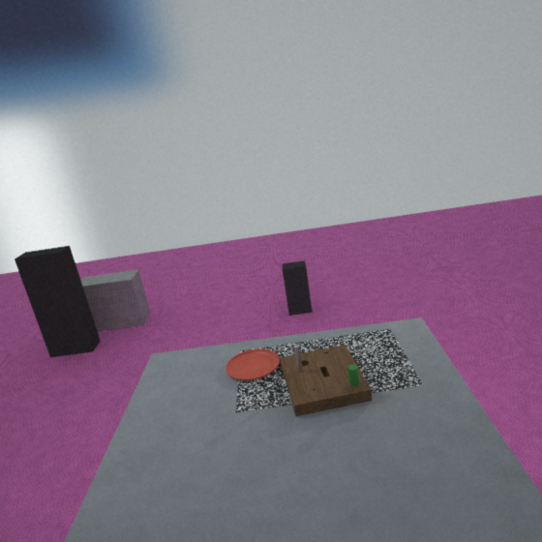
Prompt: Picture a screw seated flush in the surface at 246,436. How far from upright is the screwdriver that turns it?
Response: 0 degrees

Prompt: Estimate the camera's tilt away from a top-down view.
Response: 70 degrees

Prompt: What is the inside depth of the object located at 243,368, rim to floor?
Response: 0.9 cm

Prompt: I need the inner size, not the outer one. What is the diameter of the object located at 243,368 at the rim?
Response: 12.6 cm

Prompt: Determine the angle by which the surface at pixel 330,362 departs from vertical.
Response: 89 degrees

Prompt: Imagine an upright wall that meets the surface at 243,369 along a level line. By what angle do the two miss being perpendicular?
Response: 0 degrees

